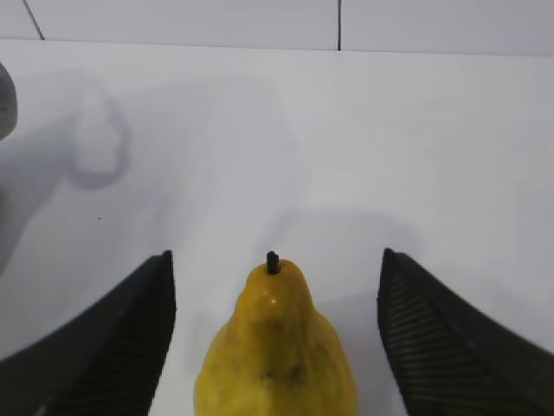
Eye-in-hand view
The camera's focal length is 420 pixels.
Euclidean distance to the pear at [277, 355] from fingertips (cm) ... 4.2
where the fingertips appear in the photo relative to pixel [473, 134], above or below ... below
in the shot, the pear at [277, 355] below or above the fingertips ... below
